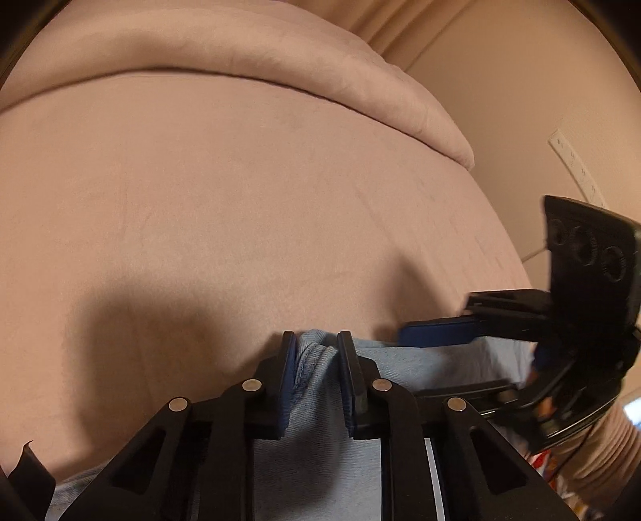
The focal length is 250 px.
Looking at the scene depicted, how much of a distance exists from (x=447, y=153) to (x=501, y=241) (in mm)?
256

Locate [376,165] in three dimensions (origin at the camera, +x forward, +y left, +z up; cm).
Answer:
(28.0, -7.2, 13.4)

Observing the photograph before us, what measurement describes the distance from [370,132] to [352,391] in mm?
363

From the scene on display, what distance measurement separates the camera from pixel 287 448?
89mm

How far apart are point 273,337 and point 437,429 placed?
9.3cm

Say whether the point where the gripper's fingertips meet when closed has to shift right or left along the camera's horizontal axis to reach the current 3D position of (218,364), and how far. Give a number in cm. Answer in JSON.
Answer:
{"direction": "left", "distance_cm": 4.9}

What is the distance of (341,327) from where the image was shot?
15.4 cm

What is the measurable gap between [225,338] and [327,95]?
0.342m

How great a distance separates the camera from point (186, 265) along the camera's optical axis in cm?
11.9

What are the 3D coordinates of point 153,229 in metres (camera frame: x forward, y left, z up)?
(0.115, 0.094, 0.025)

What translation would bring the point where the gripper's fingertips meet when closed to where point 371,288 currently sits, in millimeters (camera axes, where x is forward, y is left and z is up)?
(52, -40, 23)

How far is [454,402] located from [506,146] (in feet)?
3.589

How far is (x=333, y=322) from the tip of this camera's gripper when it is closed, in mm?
24

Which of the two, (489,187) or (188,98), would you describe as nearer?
(188,98)

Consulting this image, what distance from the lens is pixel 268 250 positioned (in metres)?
0.151

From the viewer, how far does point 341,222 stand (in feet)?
0.650

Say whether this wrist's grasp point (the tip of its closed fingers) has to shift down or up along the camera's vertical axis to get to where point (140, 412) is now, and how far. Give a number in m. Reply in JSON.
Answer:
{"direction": "down", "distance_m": 0.029}

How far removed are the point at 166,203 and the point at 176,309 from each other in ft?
0.220

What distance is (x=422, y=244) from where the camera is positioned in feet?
0.835

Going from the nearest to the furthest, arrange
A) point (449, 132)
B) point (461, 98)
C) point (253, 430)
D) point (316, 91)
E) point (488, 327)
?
point (253, 430)
point (488, 327)
point (316, 91)
point (449, 132)
point (461, 98)

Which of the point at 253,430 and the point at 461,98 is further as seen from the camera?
the point at 461,98

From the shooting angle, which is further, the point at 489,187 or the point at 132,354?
the point at 489,187

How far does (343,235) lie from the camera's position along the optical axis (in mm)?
192

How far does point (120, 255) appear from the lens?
9.9cm

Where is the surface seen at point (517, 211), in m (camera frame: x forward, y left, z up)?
(0.707, -0.775, 0.241)

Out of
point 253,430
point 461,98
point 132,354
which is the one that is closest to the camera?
point 253,430

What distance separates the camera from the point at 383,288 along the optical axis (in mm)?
190
